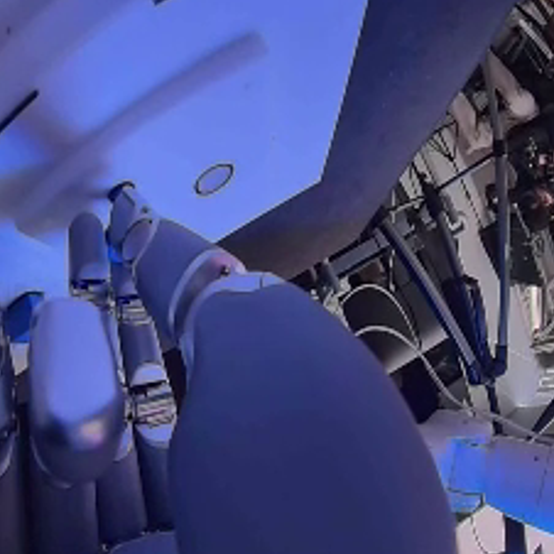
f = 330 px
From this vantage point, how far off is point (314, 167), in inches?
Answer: 10.1
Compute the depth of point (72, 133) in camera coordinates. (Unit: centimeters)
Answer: 9.7
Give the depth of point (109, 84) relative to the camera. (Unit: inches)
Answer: 3.6
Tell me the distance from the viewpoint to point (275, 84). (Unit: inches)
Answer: 5.7
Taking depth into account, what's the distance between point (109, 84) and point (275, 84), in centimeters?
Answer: 7.7
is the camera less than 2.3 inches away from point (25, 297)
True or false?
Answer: False.
